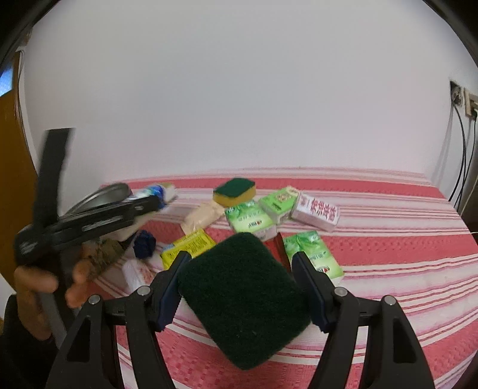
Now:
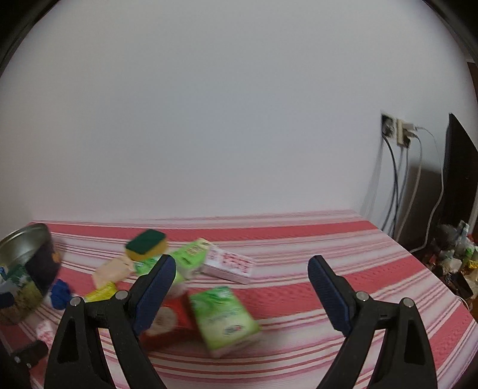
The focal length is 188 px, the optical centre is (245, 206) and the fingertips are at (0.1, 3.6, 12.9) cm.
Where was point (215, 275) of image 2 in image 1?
[303, 220]
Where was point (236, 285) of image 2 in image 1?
[322, 232]
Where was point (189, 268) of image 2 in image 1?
[280, 213]
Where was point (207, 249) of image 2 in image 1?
[297, 195]
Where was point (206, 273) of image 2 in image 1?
[295, 219]
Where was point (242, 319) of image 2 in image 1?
[329, 263]
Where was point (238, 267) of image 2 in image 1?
[325, 214]
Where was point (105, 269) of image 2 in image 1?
[193, 217]
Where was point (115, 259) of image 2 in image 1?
[203, 206]
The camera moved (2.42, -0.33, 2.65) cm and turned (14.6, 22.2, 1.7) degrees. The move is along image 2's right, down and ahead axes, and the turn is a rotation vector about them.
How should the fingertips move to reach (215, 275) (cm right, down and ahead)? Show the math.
In image 1: (303, 220)
Lens distortion: too large to triangulate
Depth by eye ≈ 24.9 cm
Right of the camera ≈ -4.2 cm
Down from the camera ≈ 9.6 cm
Offset = (right, down, depth) - fingertips = (-4.2, 9.6, 24.9) - (0.1, 3.6, 12.9) = (-4.3, 6.0, 12.0) cm
Between the fingers? no
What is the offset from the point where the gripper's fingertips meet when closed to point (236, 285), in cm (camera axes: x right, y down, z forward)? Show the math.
In image 1: (322, 232)
Lens distortion: too large to triangulate
Depth by eye ≈ 24.2 cm
Right of the camera ≈ -1.2 cm
Down from the camera ≈ 10.8 cm
Offset = (right, down, depth) - fingertips = (-1.2, 10.8, 24.2) - (0.1, 3.6, 12.9) = (-1.3, 7.2, 11.3) cm
Between the fingers? no
